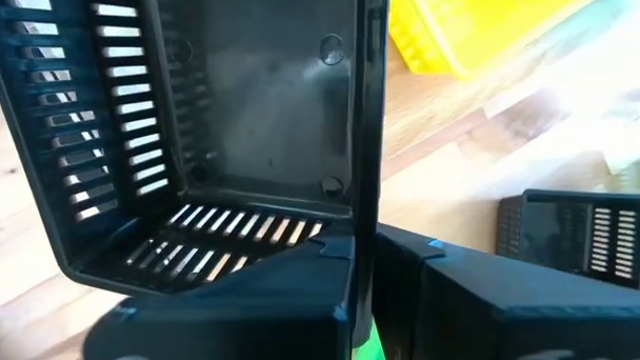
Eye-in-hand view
> Camera-to-black basket at (364, 145) range?
I'd say 0.092 m.
> Is the surface at (116, 262) at a shallower depth than the surface at (65, 303)?
yes
> Let me know the depth of the surface at (157, 261).
Roughly 0.151 m from the viewpoint.
